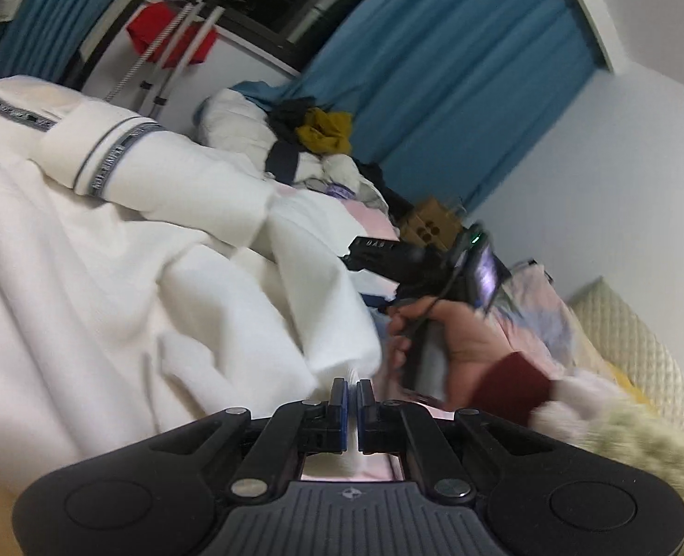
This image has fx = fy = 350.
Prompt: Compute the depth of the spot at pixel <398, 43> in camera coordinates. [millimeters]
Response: 1359mm

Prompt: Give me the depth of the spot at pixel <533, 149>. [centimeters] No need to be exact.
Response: 186cm

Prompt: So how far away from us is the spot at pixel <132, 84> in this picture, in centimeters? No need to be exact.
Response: 111cm

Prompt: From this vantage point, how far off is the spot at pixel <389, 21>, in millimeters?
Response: 1261mm

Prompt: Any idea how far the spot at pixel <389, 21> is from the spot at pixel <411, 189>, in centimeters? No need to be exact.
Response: 95cm

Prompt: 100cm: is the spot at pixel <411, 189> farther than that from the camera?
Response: Yes

